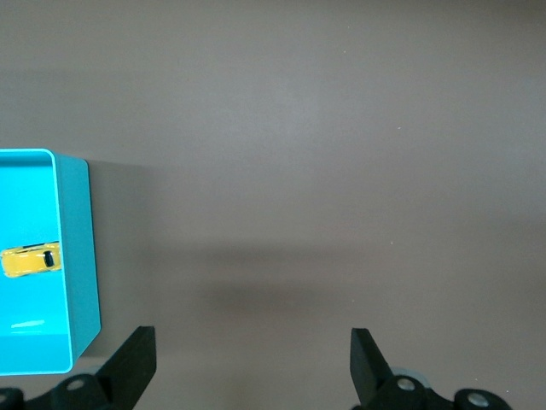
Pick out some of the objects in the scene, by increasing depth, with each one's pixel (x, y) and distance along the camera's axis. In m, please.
1. yellow toy car: [22, 260], 0.523 m
2. blue plastic bin: [48, 319], 0.575 m

